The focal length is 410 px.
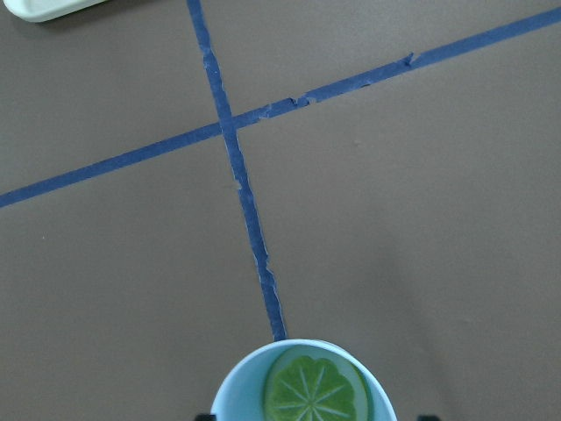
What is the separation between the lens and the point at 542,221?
0.238 metres

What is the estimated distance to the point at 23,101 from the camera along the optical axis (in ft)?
1.042

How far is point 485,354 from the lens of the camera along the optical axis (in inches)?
9.07

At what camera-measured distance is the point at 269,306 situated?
25.6 centimetres

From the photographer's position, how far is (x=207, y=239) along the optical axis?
271 mm

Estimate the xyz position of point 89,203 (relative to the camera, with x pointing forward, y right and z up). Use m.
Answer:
(0.291, -0.138, 0.004)

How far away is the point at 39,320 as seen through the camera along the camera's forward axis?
0.281 metres

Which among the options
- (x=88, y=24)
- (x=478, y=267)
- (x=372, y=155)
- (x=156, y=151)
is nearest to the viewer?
(x=478, y=267)

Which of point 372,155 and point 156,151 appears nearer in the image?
point 372,155

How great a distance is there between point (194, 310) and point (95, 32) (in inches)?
9.04

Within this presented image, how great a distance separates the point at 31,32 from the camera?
0.329 metres

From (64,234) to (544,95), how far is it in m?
0.333

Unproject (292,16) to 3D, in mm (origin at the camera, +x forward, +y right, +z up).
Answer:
(292, 8, 139)

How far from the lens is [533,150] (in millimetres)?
246

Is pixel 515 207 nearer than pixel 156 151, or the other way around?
pixel 515 207

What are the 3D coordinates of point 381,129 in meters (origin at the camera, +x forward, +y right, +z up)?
(0.265, 0.065, 0.052)

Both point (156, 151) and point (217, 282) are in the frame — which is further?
point (156, 151)

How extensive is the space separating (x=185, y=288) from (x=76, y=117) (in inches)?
6.21

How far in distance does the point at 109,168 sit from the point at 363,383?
22.3cm

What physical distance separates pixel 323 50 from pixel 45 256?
9.64 inches

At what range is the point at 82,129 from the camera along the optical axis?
0.303 metres

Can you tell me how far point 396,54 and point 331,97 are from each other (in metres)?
0.052

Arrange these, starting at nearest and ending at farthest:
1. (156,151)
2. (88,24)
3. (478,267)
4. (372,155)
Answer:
1. (478,267)
2. (372,155)
3. (156,151)
4. (88,24)
